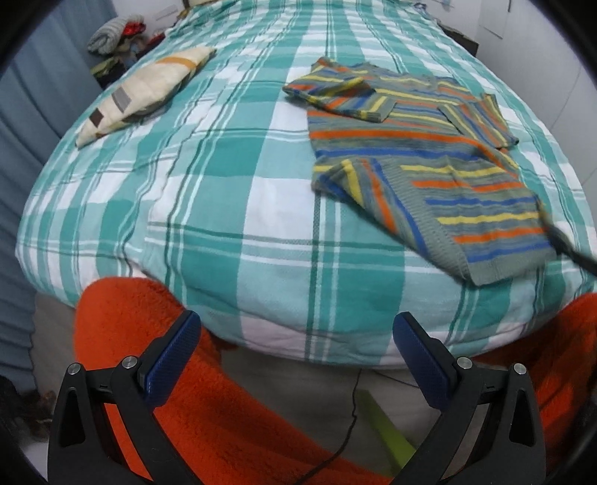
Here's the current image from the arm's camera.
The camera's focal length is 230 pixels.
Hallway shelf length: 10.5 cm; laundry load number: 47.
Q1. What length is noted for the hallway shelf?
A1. 10.5 cm

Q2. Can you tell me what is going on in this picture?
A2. A two-fingered gripper is held open in front of a bed where a striped garment and a cushion lie on a checked cover, with bright orange fabric below.

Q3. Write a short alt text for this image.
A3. A gripper's view of a bed with a plaid cover and a striped knitted garment lying on it.

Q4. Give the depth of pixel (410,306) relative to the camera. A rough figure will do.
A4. 191 mm

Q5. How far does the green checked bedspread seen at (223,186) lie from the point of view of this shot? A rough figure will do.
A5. 230 mm

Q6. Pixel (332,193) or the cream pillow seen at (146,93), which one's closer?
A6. pixel (332,193)

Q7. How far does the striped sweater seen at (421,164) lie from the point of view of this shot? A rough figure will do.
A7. 220 mm

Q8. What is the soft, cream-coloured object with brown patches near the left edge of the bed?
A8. A pillow or cushion

